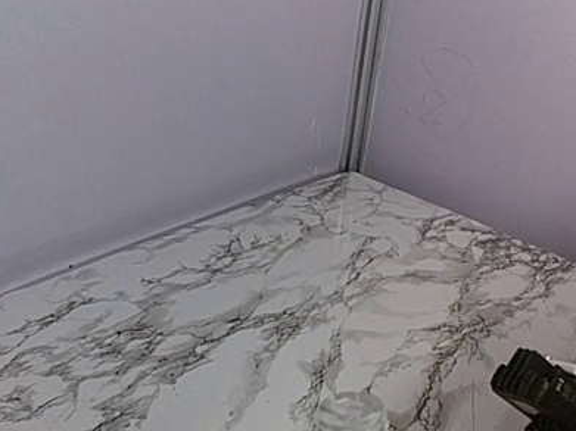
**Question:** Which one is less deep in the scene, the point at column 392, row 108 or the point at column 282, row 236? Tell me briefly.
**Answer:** the point at column 282, row 236

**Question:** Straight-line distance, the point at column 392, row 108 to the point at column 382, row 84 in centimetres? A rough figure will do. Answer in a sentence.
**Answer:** I get 5 cm.

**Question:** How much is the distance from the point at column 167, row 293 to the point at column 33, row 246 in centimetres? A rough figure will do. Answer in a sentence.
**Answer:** It's about 18 cm.

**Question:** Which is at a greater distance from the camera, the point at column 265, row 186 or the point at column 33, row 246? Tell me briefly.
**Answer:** the point at column 265, row 186

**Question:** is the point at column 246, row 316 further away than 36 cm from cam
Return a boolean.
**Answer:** true

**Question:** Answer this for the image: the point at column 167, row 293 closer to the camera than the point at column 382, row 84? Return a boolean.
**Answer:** true

